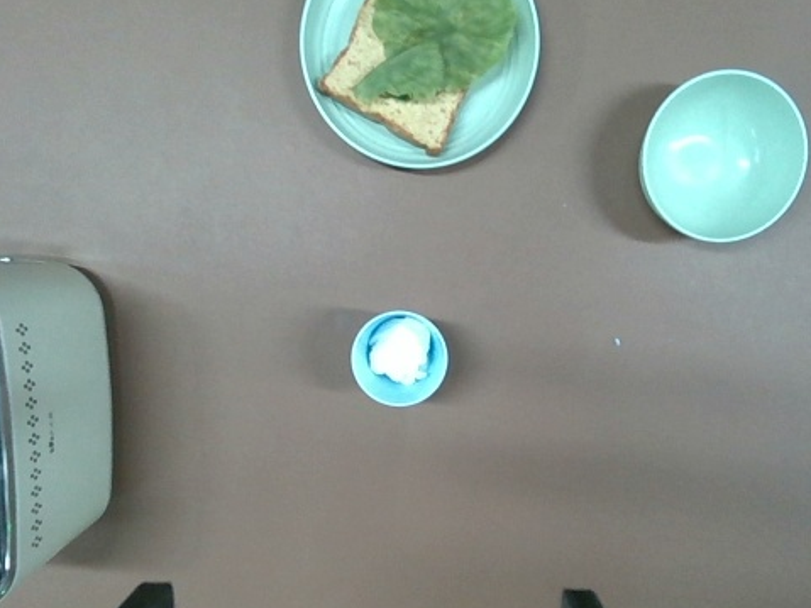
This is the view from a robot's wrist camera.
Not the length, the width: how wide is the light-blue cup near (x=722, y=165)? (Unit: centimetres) about 13.4 centimetres
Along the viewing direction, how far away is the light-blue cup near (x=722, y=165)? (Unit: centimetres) about 56.9 centimetres
